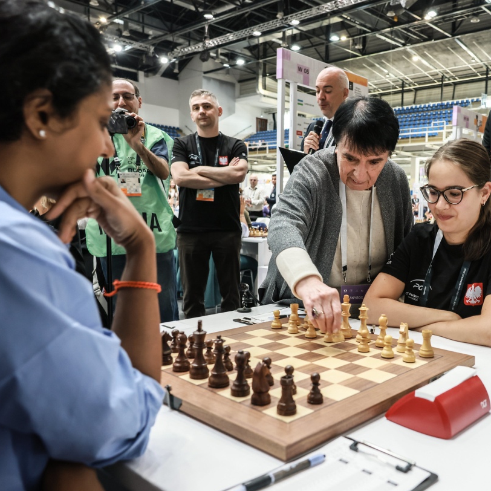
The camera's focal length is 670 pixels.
<question>What distance is the pen on table located at (x=276, y=476) from the camera at?</question>
<answer>3.0 ft</answer>
<question>depth check: the red plastic object vs the lanyard located at (x=343, y=231), which is farther</question>
<answer>The lanyard</answer>
